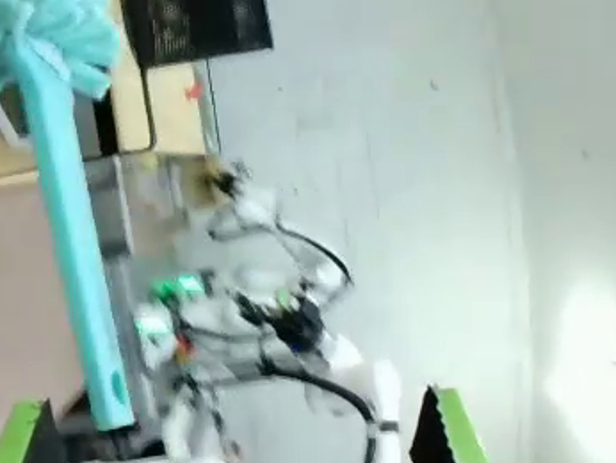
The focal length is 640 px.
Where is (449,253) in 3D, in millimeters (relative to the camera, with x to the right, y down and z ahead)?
(999, 152, 4442)

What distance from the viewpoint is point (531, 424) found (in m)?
4.507

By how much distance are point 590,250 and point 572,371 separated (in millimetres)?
802

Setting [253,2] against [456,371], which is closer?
[253,2]

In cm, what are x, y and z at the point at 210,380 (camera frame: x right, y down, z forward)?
(-48.6, 75.9, 318.1)

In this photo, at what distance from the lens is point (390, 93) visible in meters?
4.422

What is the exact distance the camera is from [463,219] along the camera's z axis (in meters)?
4.424

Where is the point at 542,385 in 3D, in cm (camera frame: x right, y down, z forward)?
(163.0, 103.8, 415.3)

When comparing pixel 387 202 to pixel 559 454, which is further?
pixel 387 202

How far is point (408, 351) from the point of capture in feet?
14.769

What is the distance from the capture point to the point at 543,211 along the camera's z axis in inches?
151.71

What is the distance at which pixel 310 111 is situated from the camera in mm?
4444

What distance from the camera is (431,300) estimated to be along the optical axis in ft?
14.652

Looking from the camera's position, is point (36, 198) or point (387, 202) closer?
point (36, 198)

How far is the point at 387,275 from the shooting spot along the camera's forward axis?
4.474 m

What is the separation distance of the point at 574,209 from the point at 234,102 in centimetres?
240.4

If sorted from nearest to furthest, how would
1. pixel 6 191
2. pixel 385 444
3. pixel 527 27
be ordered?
1. pixel 6 191
2. pixel 385 444
3. pixel 527 27

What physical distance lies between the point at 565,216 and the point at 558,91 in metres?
0.708

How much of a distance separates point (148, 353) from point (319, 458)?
2.514 metres

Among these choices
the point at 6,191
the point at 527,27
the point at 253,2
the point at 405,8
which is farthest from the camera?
the point at 405,8

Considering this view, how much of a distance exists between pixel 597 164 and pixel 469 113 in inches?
58.54

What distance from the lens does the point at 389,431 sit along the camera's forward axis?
1.185 metres

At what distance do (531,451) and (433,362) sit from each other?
109.6 cm
